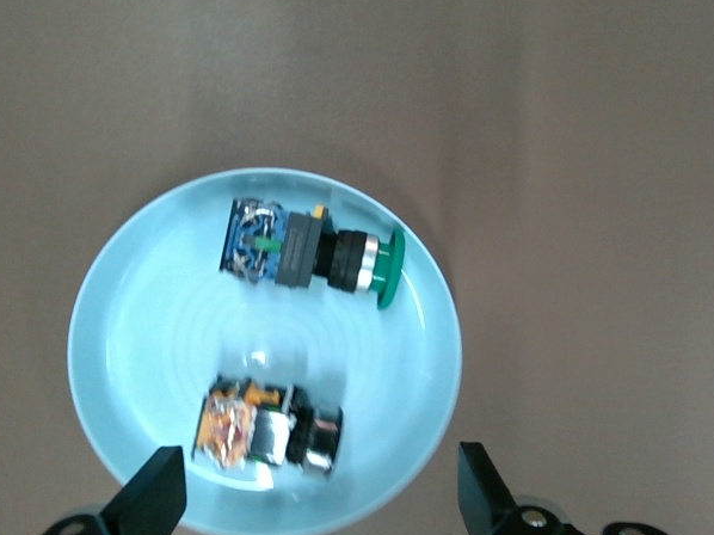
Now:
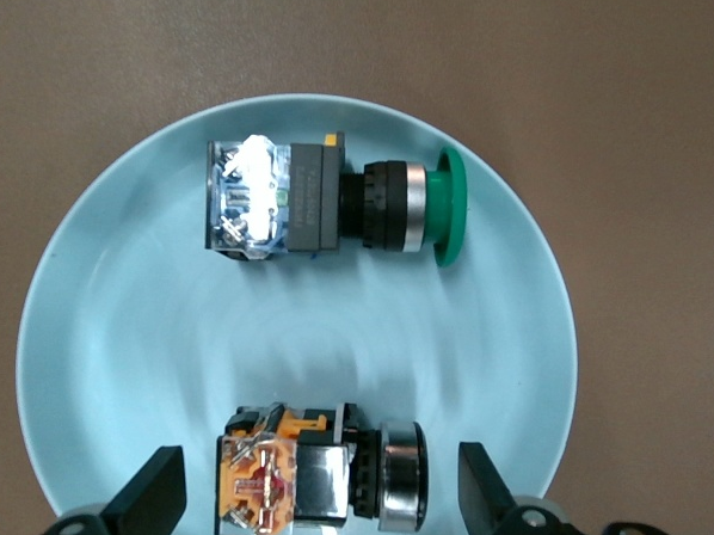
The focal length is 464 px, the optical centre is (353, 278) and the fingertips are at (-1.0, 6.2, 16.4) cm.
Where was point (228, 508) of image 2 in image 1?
[203, 441]
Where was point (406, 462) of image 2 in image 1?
[327, 433]
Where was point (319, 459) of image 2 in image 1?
[269, 421]
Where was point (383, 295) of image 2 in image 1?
[336, 316]
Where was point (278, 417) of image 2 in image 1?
[246, 387]
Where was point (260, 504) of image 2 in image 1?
[224, 443]
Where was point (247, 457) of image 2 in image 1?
[221, 412]
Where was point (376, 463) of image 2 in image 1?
[307, 431]
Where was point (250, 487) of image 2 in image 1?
[219, 432]
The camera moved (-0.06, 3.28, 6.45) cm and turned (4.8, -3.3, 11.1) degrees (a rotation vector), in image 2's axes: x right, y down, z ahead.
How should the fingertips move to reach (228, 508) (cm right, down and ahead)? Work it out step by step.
Match in image 1: (203, 441)
Lens distortion: small
Without the rotation = (203, 441) rotated by (-4.8, 3.3, -11.1) degrees = (265, 507)
Disparity in x = 265 - 228 = 37 px
Pixels from centre = 265 - 353 = -88 px
Depth = (focal length * move right - pixels from centre * move ahead) / disparity = (464 * (-0.06) - (-88) * 6.45) / 37 = (-27.84 - (-567.6)) / 37 = 539.76 / 37 = 14.6 cm
Right of the camera = (x - centre x) * depth / focal length = (228 - 353) * 14.6 / 464 = -3.9 cm
Down from the camera = (y - centre y) * depth / focal length = (508 - 278) * 14.6 / 464 = 7.2 cm
Offset = (right, down, depth) - fingertips = (-3.9, 7.2, 14.6) - (-1.0, 6.2, 16.4) = (-2.9, 1.0, -1.8) cm
Would the fingertips close on that exact spot? maybe
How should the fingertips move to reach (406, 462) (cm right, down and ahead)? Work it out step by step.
Match in image 1: (327, 433)
Lens distortion: small, but the shift is too small to rely on once the turn is undone
Estimated depth ≈ 15.0 cm
Right of the camera = (x - centre x) * depth / focal length = (406 - 353) * 15.0 / 464 = 1.7 cm
Down from the camera = (y - centre y) * depth / focal length = (462 - 278) * 15.0 / 464 = 5.9 cm
Offset = (right, down, depth) - fingertips = (1.7, 5.9, 15.0) - (-1.0, 6.2, 16.4) = (2.7, -0.3, -1.4) cm
Would the fingertips close on that exact spot? maybe
